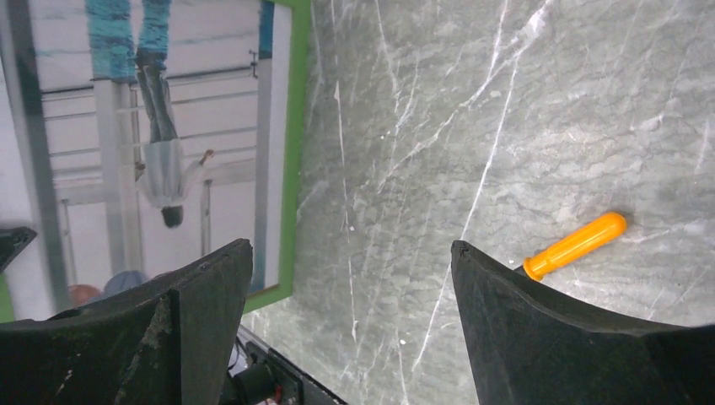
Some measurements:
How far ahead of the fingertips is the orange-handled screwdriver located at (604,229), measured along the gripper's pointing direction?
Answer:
2.2 in
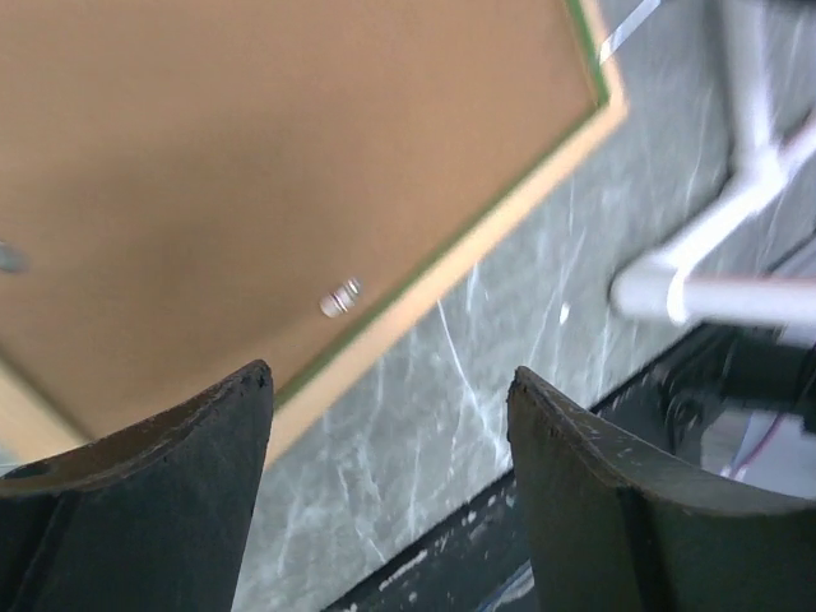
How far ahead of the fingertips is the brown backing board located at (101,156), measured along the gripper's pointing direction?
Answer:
2.6 in
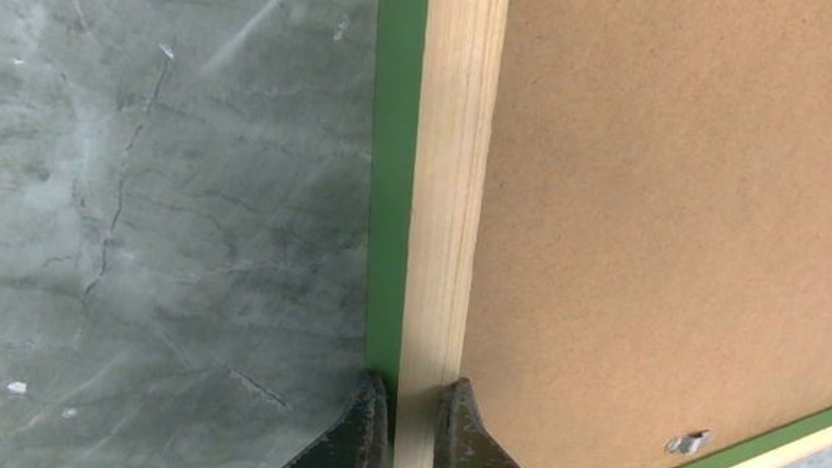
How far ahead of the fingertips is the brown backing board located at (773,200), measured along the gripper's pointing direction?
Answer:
2.5 in
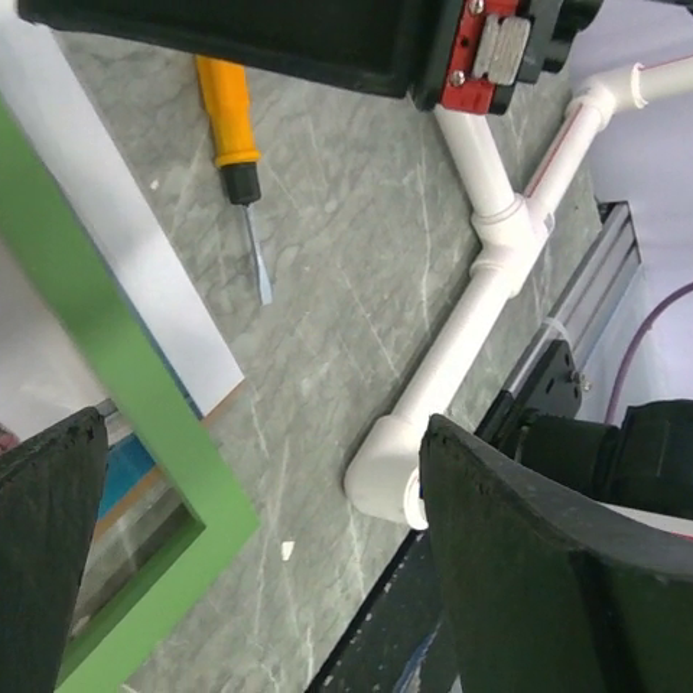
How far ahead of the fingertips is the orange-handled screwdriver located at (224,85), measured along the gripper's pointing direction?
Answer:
6.2 in
